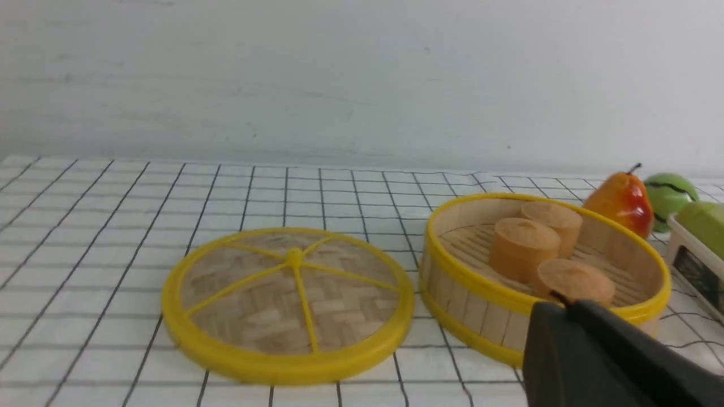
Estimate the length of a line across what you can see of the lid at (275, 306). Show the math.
Physical span ≈ 21.4 cm
Edge pixels: (162, 306), (414, 306)
Apparent span = 414 − 162 = 252 px
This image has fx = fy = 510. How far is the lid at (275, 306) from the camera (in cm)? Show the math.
Distance = focal length × physical span ÷ apparent span = 510 × 21.4 ÷ 252 = 43.3 cm
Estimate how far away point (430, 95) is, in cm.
78.6
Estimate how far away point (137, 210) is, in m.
0.603
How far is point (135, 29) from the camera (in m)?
0.703
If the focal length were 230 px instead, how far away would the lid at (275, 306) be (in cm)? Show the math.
Distance = focal length × physical span ÷ apparent span = 230 × 21.4 ÷ 252 = 19.5 cm
